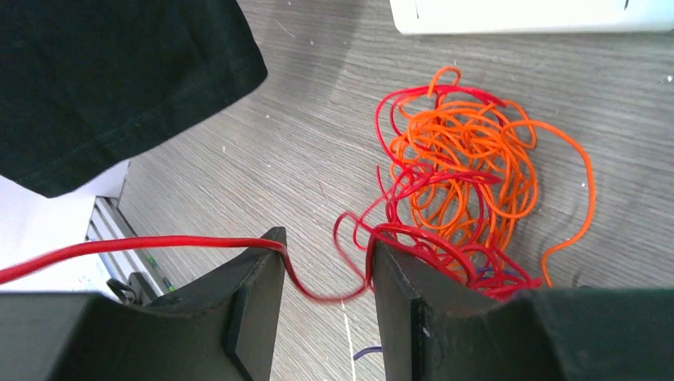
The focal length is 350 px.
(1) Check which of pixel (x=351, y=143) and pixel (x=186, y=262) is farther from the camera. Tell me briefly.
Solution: Between pixel (x=186, y=262) and pixel (x=351, y=143), the one that lies farther from the camera is pixel (x=186, y=262).
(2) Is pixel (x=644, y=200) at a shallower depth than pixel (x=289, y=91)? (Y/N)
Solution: Y
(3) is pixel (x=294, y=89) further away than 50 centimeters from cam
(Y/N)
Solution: N
